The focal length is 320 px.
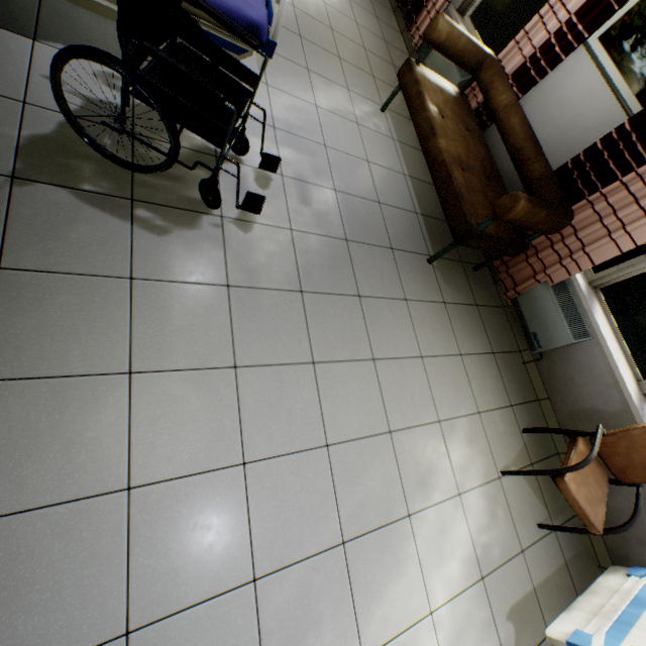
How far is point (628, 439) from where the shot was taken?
7.54ft

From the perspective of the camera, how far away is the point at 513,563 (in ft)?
7.55

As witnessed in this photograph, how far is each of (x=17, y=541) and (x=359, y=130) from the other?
12.5ft

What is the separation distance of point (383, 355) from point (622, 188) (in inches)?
94.2

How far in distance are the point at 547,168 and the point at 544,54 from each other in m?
1.19

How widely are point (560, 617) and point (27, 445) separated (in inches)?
115

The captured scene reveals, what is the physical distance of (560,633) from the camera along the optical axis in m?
1.78

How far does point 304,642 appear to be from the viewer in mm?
1497

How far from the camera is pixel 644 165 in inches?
97.0

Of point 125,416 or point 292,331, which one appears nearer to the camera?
point 125,416

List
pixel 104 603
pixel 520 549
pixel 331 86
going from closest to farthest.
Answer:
pixel 104 603 < pixel 520 549 < pixel 331 86

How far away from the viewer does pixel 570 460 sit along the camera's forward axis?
2.33 m

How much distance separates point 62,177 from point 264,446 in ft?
5.81

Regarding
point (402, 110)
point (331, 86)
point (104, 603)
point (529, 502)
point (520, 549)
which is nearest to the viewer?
point (104, 603)

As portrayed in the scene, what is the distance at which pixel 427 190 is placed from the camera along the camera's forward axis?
142 inches

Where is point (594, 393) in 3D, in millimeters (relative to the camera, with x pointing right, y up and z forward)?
(2389, -618, 2848)

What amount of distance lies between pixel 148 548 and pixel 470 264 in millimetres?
3538

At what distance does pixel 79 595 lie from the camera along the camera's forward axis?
119cm

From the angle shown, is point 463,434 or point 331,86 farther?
point 331,86

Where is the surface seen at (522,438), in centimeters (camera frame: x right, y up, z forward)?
(177, -103, 287)

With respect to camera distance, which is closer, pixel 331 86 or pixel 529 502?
pixel 529 502

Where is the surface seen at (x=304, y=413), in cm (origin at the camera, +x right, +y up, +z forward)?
(-11, -53, 190)

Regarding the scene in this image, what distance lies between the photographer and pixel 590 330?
2.87 meters
